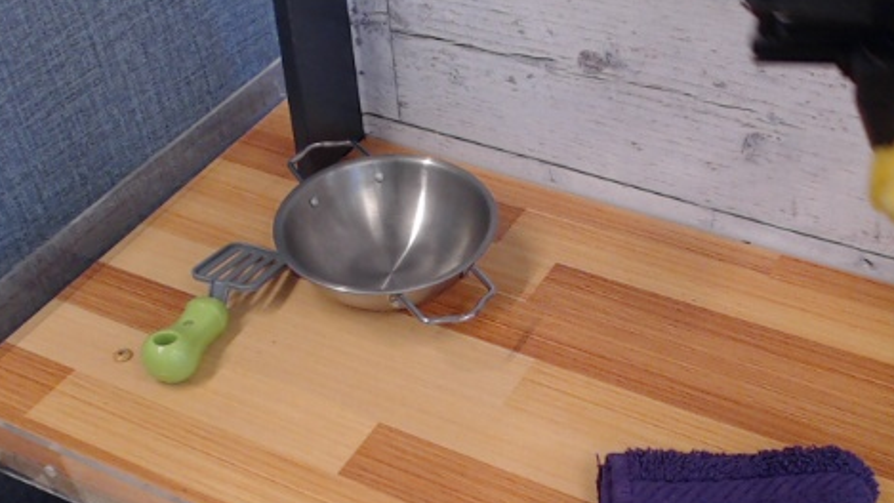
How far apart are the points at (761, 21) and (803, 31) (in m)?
0.013
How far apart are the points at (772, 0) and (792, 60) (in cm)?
2.6
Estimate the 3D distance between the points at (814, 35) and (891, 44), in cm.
2.3
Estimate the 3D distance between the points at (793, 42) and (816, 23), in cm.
0.9
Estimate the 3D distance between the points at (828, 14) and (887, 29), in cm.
1.7
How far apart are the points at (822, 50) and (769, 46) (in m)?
0.016
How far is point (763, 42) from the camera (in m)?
0.353
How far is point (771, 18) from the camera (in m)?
0.346
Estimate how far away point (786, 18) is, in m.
0.355
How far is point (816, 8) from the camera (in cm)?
33.1
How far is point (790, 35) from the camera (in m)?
0.352
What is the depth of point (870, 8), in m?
0.321
